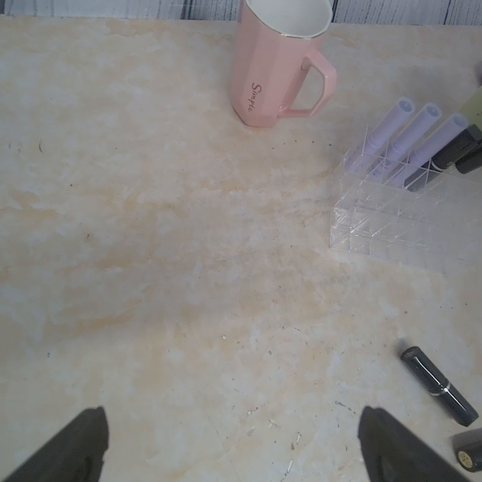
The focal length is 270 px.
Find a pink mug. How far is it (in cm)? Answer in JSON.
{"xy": [266, 31], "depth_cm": 23.3}
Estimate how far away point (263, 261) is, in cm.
28.1
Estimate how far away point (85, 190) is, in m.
0.271
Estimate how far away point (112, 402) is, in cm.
22.1
